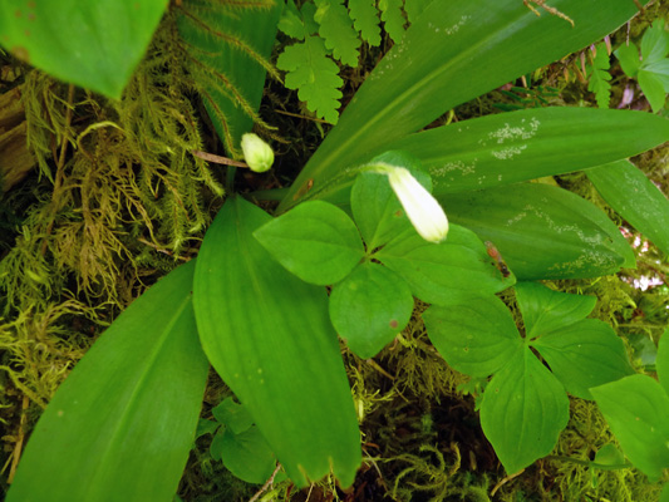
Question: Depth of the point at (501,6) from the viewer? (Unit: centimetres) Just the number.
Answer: 18.9

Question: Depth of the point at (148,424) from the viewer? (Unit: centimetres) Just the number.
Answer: 16.3

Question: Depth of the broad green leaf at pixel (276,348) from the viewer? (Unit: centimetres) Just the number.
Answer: 16.2

